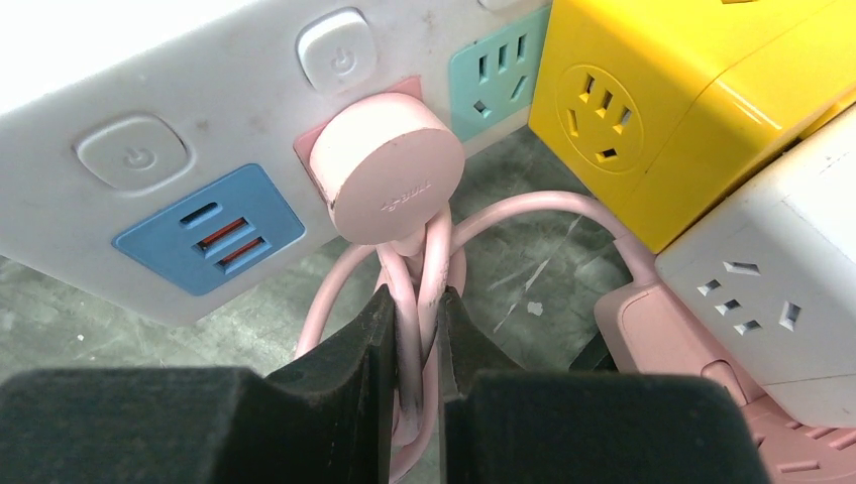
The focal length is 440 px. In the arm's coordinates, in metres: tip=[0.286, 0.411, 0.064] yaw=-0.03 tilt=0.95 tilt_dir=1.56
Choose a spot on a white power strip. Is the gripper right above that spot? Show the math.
White power strip: pixel (158, 93)
Going straight down, the gripper lands at: (419, 294)
Gap right in the picture ≈ -0.037 m
Gap up in the picture ≈ 0.038 m
Picture right, in the arm's axes = (cos(yaw), sin(yaw)) = (cos(-0.03), sin(-0.03)) = (1.000, -0.030)
Picture up, in the arm's axes = (-sin(yaw), cos(yaw)) = (0.030, 1.000)
Move = gap right × picture right + gap up × picture up = -0.037 × (1.000, -0.030) + 0.038 × (0.030, 1.000) = (-0.036, 0.039) m
New position = tip + move = (0.286, 0.411) + (-0.036, 0.039) = (0.250, 0.450) m
Distance to move = √((-0.036)² + 0.039²) = 0.053 m
Lined up (within 0.02 m)? 0.053 ≥ 0.02, so no
